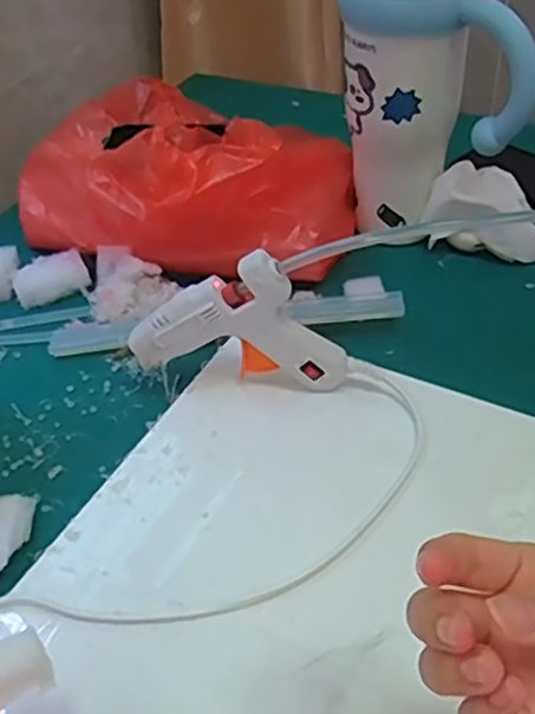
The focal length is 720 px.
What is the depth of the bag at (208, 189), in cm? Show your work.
Opposite edges: (23, 166), (356, 222)
Real size ≈ 29.2 cm
Apparent size = √((356 - 23)² + (222 - 166)²) = 338 px
Depth = focal length × real size / apparent size = 720 × 29.2 / 338 = 62.2 cm
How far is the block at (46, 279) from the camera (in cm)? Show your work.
Opposite edges: (14, 293), (84, 263)
Real size ≈ 6.4 cm
Apparent size = √((84 - 14)² + (293 - 263)²) = 76 px
Depth = focal length × real size / apparent size = 720 × 6.4 / 76 = 60.6 cm
